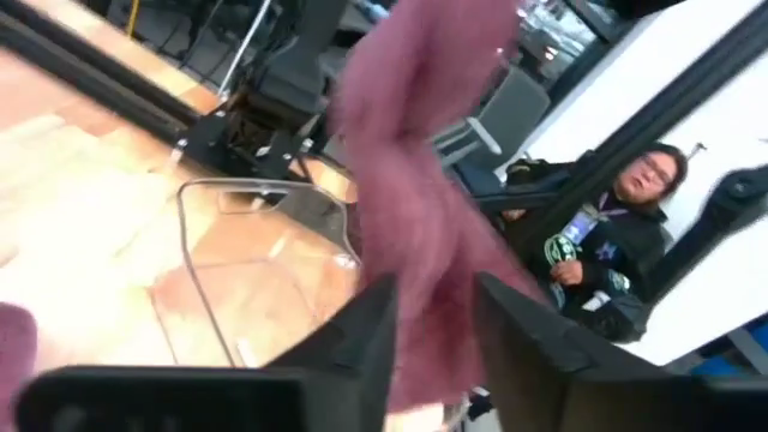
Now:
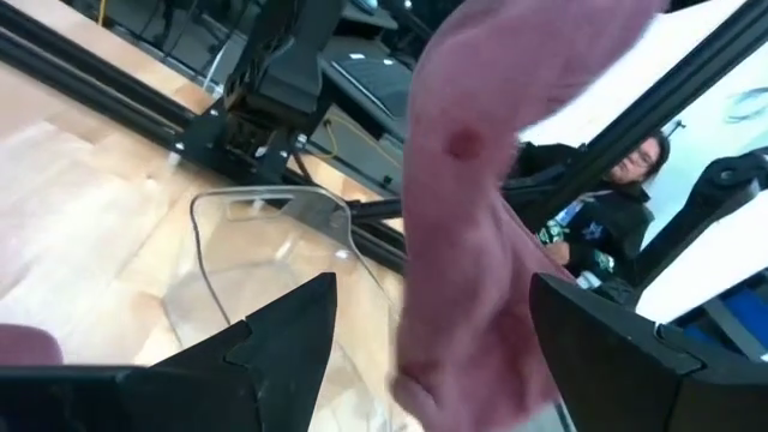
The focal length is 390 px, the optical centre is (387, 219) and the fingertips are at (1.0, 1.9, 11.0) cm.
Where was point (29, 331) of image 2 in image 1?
[11, 309]
